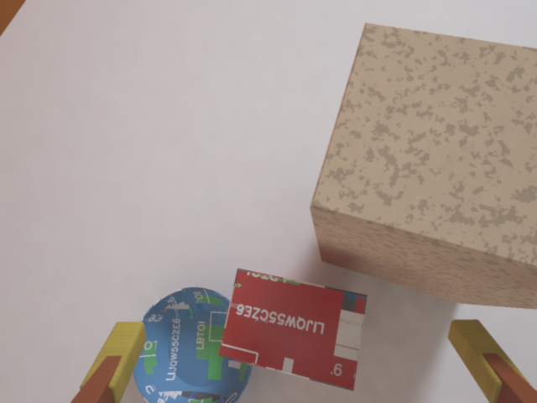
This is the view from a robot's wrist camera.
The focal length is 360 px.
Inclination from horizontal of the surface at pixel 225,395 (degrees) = 49
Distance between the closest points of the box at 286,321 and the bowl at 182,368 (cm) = 0.4
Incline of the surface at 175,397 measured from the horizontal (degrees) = 47
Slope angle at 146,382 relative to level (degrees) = 59
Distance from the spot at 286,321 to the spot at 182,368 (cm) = 16.1
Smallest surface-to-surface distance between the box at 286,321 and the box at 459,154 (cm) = 1.8
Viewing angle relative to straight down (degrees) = 17
